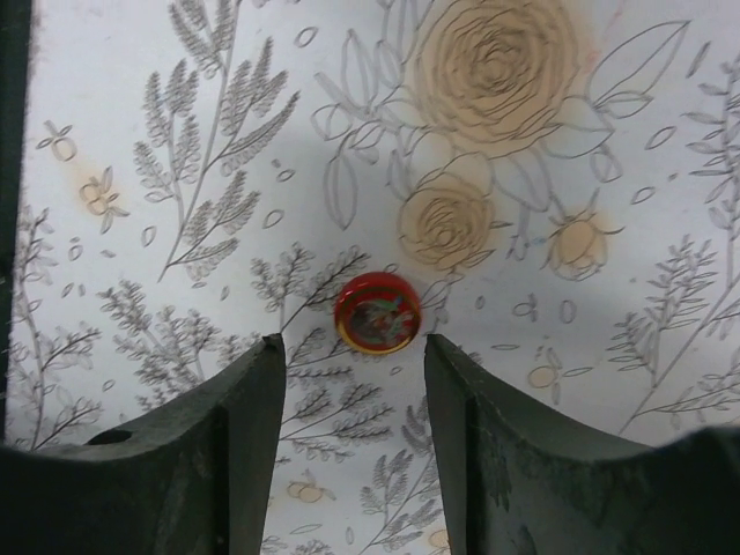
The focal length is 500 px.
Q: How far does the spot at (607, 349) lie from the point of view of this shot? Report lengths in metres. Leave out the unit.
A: 0.162
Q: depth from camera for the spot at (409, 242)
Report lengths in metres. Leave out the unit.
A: 0.144
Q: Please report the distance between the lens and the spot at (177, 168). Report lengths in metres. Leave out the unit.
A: 0.134
